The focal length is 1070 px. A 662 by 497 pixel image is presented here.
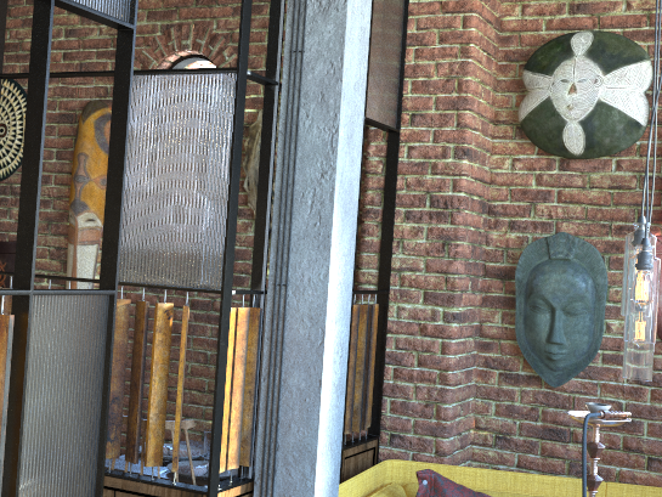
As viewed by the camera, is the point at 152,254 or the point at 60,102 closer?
the point at 152,254

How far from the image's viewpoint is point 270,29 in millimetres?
3417

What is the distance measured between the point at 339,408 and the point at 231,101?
104 centimetres

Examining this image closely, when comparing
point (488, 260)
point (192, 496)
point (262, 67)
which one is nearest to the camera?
point (192, 496)

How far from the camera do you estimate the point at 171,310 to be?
327 cm

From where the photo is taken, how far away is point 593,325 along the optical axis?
174 inches

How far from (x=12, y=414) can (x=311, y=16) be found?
5.37 ft

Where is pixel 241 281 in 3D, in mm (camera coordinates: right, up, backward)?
(-434, -157, -5127)

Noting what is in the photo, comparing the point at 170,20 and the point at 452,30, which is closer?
the point at 452,30

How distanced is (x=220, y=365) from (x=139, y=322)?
1.05 feet

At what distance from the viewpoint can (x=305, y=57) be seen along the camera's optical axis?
336 centimetres

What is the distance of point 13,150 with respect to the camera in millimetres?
5663

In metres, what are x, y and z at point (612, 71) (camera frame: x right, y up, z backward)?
(1.11, 0.70, -4.36)

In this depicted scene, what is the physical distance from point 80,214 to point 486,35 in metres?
2.23

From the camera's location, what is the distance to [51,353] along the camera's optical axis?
244cm

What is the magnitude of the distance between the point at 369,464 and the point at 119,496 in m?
1.38

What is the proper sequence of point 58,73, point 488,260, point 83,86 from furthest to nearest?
point 83,86
point 488,260
point 58,73

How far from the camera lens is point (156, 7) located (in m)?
5.38

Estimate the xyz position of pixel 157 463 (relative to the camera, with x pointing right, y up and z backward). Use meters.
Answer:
(-0.53, -0.66, -3.25)

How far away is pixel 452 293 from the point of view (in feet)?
14.3

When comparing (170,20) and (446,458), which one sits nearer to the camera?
(446,458)

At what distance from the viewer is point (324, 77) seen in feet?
10.9

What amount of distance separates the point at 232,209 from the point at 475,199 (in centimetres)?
159
